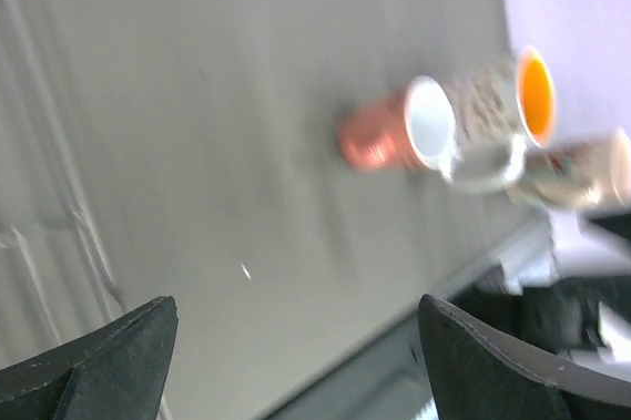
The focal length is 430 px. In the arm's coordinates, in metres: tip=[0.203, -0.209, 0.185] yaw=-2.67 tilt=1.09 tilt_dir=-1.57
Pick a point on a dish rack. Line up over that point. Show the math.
Dish rack: pixel (22, 268)
Going straight down, the gripper lands at: (124, 289)
Gap right in the picture ~ -0.057 m
Gap up in the picture ~ 0.013 m
Picture right, in the arm's axes = (cos(yaw), sin(yaw)) = (cos(-2.67), sin(-2.67)) = (-0.891, -0.454)
Picture up, in the arm's axes = (-sin(yaw), cos(yaw)) = (0.454, -0.891)
Move = gap right * picture right + gap up * picture up = -0.057 * (-0.891, -0.454) + 0.013 * (0.454, -0.891) = (0.057, 0.014) m
Target = tip + move = (0.203, -0.209) + (0.057, 0.014) = (0.260, -0.195) m
Length of the move = sqrt(0.057**2 + 0.014**2) = 0.059 m
Lined up already (within 0.02 m)? 0.059 >= 0.02, so no
